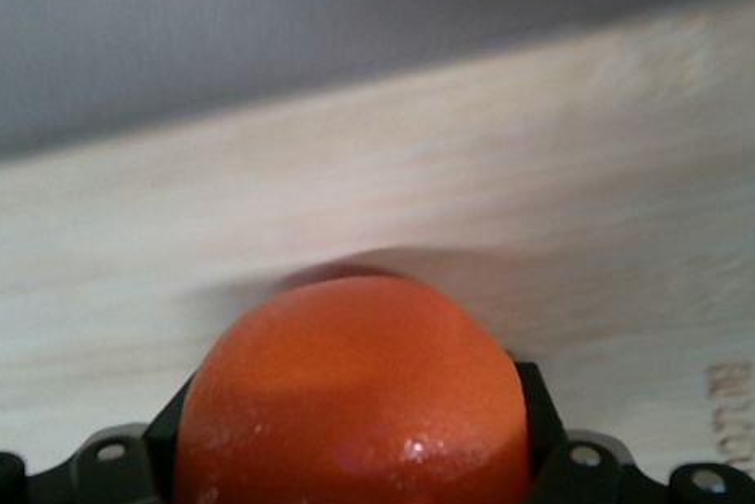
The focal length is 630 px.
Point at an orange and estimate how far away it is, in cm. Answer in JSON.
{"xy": [356, 420], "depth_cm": 10.5}
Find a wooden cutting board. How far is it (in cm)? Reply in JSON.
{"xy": [625, 189], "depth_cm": 13.8}
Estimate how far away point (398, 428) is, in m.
0.10
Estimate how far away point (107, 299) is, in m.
0.17
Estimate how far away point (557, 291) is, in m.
0.15
